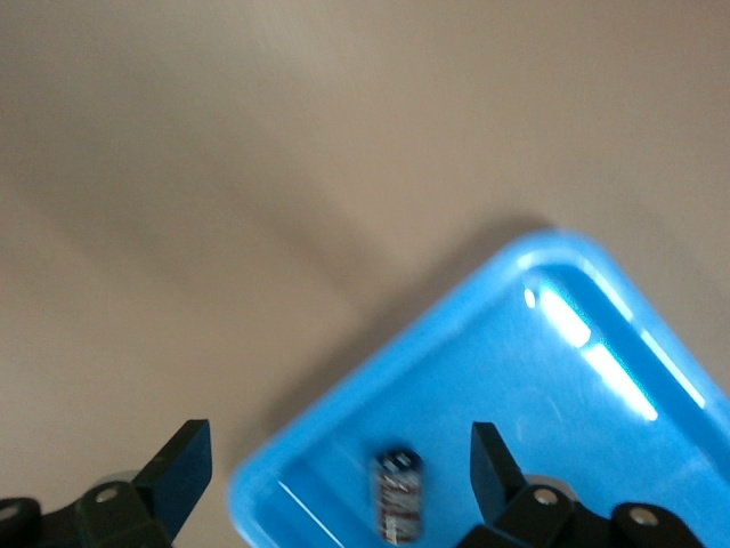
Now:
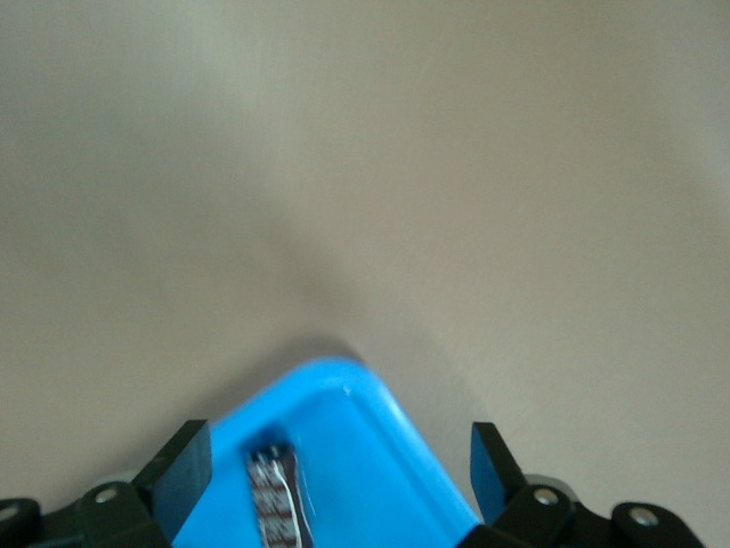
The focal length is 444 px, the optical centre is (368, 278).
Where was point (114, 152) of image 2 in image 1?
[284, 48]
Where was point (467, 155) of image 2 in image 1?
out of view
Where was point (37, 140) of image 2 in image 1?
[210, 50]
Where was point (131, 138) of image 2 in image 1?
[299, 29]
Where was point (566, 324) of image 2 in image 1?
out of view
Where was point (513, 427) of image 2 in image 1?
out of view
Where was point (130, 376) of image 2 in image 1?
[329, 278]
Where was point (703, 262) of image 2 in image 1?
out of view
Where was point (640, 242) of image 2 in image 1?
out of view
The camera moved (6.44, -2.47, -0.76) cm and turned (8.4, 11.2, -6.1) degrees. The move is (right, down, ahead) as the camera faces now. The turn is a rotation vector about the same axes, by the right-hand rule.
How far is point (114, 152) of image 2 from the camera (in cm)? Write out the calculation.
In image 1: (284, 48)
Lens distortion: small
With the camera's turn undone = (284, 48) rotated by (-8.4, -11.2, 6.1) degrees = (220, 104)
Shift in x = 220 − 114 = 106 px
Pixels from centre = 220 − 368 = -148 px
Depth = (focal length × move right − pixels from centre × move ahead) ÷ shift = (444 × 6.44 − (-148) × (-0.76)) ÷ 106 = (2859.36 − 112.48) ÷ 106 = 2746.88 ÷ 106 = 25.9 cm
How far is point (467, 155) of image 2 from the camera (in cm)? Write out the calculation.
In image 1: out of view, so can't triangulate
Estimated depth ≈ 27.3 cm
